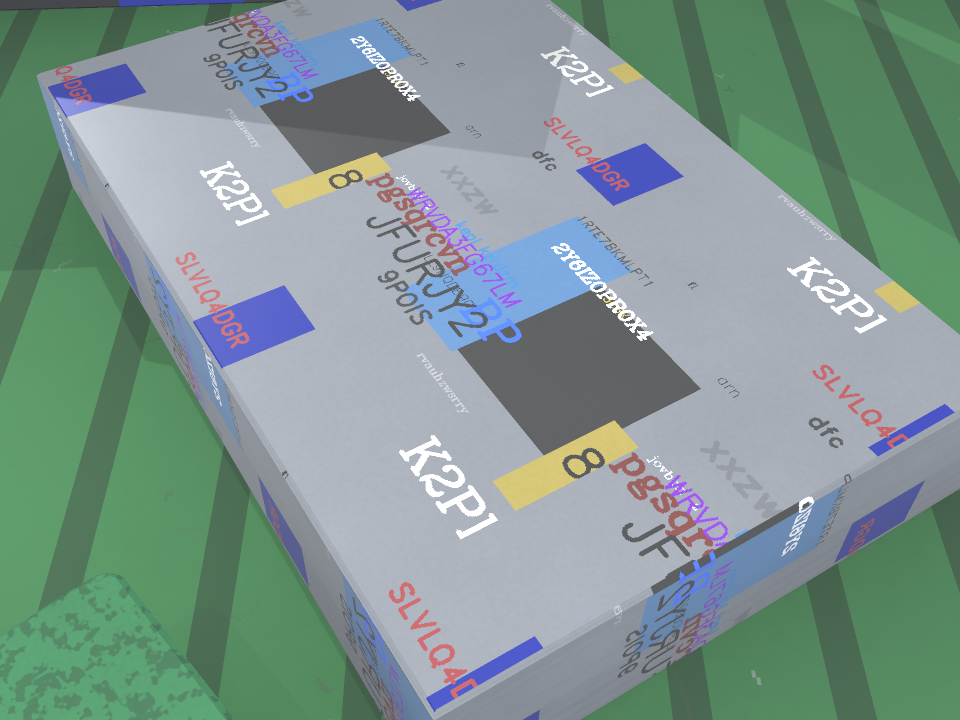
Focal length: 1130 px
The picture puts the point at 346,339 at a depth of 18.5 cm.
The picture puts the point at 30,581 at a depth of 18.9 cm.
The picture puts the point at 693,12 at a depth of 31.1 cm.
